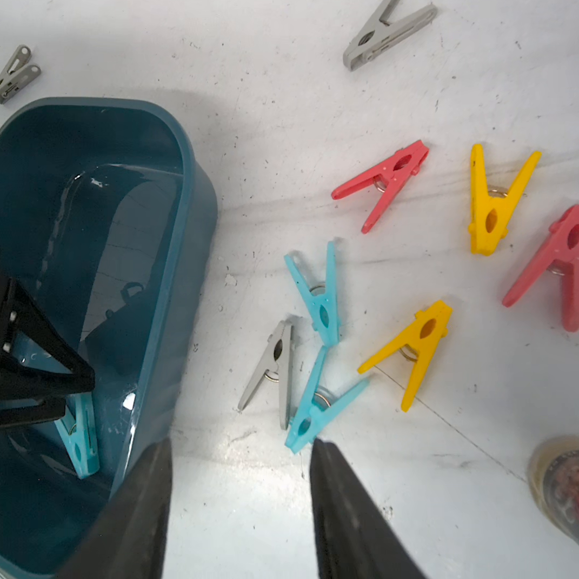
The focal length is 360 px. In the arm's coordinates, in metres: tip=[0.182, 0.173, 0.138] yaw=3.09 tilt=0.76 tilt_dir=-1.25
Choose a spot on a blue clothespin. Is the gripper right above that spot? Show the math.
Blue clothespin: at (320, 304)
Going straight down, the gripper lands at: (315, 402)
Error right in the picture: about 0.005 m
Error up in the picture: about 0.050 m
Picture right, in the arm's axes = (cos(yaw), sin(yaw)) = (cos(3.09), sin(3.09)) = (-0.999, 0.052)
Picture up, in the arm's axes = (-sin(yaw), cos(yaw)) = (-0.052, -0.999)
Move = error right * picture right + error up * picture up = 0.005 * (-0.999, 0.052) + 0.050 * (-0.052, -0.999) = (-0.008, -0.050) m
Goal = tip + move = (0.182, 0.173) + (-0.008, -0.050) = (0.174, 0.123) m
Distance to move = sqrt((-0.008)^2 + (-0.050)^2) = 0.051 m
Lined up (within 0.02 m)? 0.051 >= 0.02, so no
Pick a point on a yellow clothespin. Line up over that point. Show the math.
Yellow clothespin: at (428, 328)
Going straight down, the gripper lands at: (315, 402)
Error right in the picture: about 0.061 m
Error up in the picture: about 0.037 m
Picture right, in the arm's axes = (cos(yaw), sin(yaw)) = (cos(3.09), sin(3.09)) = (-0.999, 0.052)
Picture up, in the arm's axes = (-sin(yaw), cos(yaw)) = (-0.052, -0.999)
Move = error right * picture right + error up * picture up = 0.061 * (-0.999, 0.052) + 0.037 * (-0.052, -0.999) = (-0.063, -0.034) m
Goal = tip + move = (0.182, 0.173) + (-0.063, -0.034) = (0.119, 0.139) m
Distance to move = sqrt((-0.063)^2 + (-0.034)^2) = 0.072 m
Lined up before moving (within 0.02 m)? 0.072 >= 0.02, so no
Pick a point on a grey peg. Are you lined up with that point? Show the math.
Grey peg: at (381, 33)
Going straight down, the gripper lands at: (315, 402)
Error right in the picture: about 0.050 m
Error up in the picture: about 0.207 m
Picture right, in the arm's axes = (cos(yaw), sin(yaw)) = (cos(3.09), sin(3.09)) = (-0.999, 0.052)
Picture up, in the arm's axes = (-sin(yaw), cos(yaw)) = (-0.052, -0.999)
Move = error right * picture right + error up * picture up = 0.050 * (-0.999, 0.052) + 0.207 * (-0.052, -0.999) = (-0.061, -0.204) m
Goal = tip + move = (0.182, 0.173) + (-0.061, -0.204) = (0.121, -0.031) m
Distance to move = sqrt((-0.061)^2 + (-0.204)^2) = 0.213 m
Lined up (within 0.02 m)? 0.213 >= 0.02, so no
